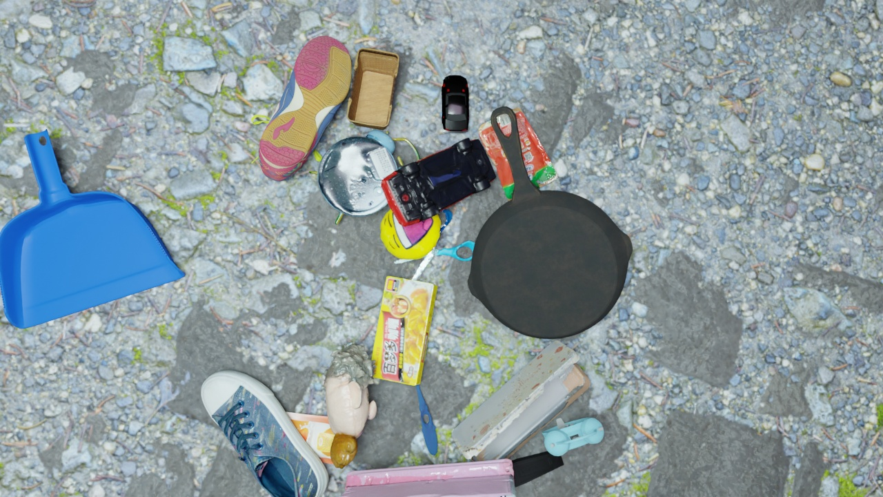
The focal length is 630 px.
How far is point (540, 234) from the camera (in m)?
0.89
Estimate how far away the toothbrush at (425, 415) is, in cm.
95.0
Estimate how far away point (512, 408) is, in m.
0.89
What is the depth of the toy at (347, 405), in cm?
88.3
